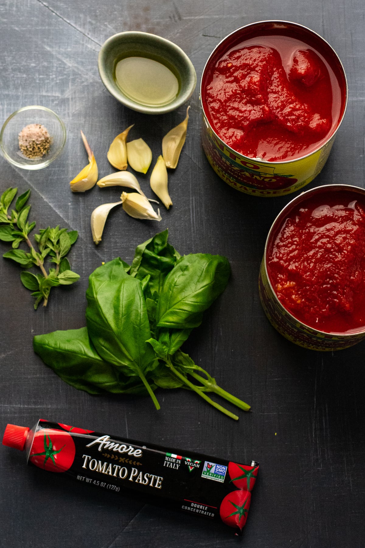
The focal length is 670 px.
For the bunch of basil, the width is 14.8 cm.
Side to side, the width of the can rim seen at x=312, y=32 is about 10.0 cm.
For the green ceramic bowl seen at x=149, y=51, the width is 7.7 cm.
The breadth of the can of tomato puree seen at x=271, y=106 is about 9.9 cm.
